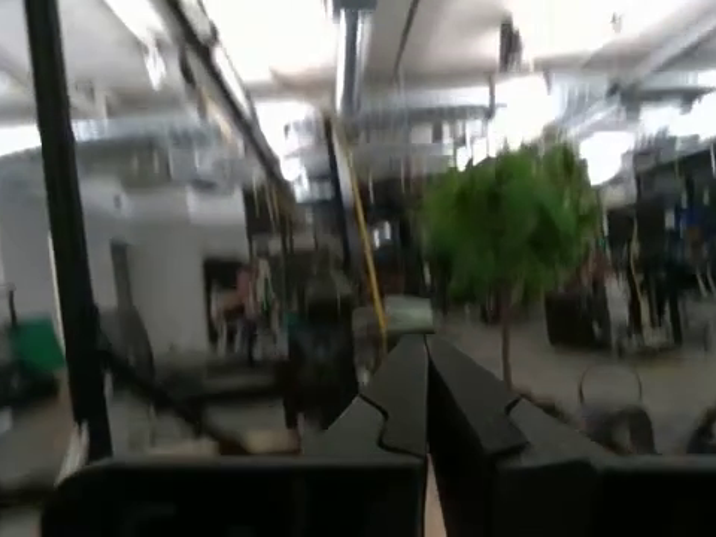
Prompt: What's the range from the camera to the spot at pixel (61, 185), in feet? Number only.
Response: 2.5

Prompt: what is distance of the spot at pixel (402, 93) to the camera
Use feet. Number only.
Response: 15.1

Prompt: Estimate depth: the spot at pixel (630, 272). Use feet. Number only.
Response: 14.3

